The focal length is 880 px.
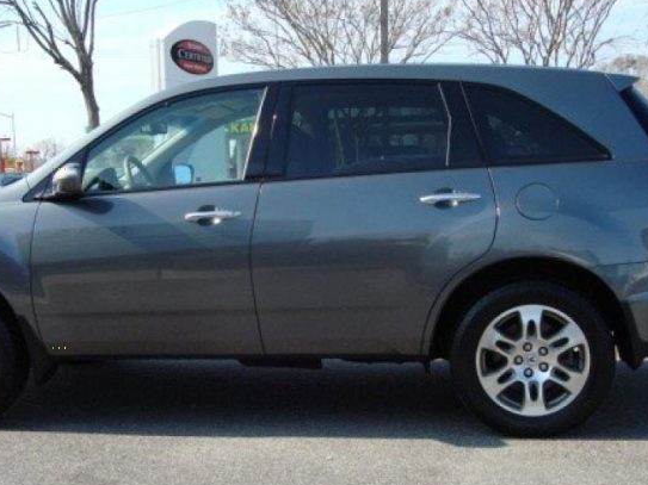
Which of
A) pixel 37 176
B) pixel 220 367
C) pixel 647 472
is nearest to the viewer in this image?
pixel 647 472

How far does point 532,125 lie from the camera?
4.65m

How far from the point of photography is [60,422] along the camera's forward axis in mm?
4944

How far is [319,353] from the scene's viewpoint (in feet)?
15.2

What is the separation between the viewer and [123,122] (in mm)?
4822

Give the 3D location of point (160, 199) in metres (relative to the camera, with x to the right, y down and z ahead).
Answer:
(-0.87, -0.23, 4.67)

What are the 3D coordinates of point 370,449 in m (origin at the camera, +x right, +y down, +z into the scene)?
(0.24, 1.05, 4.41)

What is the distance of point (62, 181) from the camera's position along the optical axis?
4.64 meters

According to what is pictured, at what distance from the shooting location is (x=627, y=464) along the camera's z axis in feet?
13.7

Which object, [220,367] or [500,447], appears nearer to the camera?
[500,447]

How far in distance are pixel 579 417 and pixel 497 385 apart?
1.46 feet

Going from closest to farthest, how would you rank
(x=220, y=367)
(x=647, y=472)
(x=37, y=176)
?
(x=647, y=472) < (x=37, y=176) < (x=220, y=367)

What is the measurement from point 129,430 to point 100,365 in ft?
5.28

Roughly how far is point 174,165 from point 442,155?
1.43m

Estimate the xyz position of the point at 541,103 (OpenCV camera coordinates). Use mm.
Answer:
(1130, -725, 4682)

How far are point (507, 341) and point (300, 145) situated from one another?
1.48 metres

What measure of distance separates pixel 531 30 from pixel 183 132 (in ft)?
63.0

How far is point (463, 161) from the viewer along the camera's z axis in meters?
4.59

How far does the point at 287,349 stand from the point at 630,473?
1779 millimetres

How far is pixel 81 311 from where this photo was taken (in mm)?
4661

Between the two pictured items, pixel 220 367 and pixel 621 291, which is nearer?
pixel 621 291

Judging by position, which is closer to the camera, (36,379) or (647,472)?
(647,472)

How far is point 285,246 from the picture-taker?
453cm
